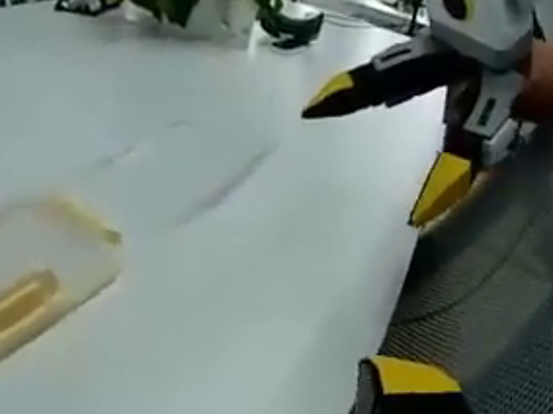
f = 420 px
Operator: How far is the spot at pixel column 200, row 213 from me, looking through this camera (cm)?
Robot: 33.3 cm
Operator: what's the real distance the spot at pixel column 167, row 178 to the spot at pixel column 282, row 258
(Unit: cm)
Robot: 13.2 cm
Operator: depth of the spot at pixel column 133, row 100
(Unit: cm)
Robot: 49.4 cm
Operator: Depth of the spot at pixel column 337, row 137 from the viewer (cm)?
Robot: 52.9 cm
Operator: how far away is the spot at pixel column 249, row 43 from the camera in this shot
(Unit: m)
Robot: 0.865 m
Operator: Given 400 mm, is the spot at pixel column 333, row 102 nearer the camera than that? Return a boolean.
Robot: True
